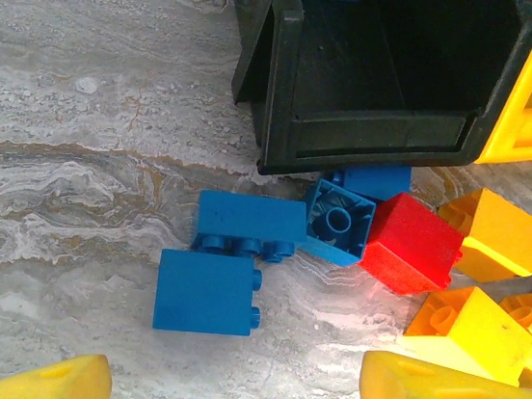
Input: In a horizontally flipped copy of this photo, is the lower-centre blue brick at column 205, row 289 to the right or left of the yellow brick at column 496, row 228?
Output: right
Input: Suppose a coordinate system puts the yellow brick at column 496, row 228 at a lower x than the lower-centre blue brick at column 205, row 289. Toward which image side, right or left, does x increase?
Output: left
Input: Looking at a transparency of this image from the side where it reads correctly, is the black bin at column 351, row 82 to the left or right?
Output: right
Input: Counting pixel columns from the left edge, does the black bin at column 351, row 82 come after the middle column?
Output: yes
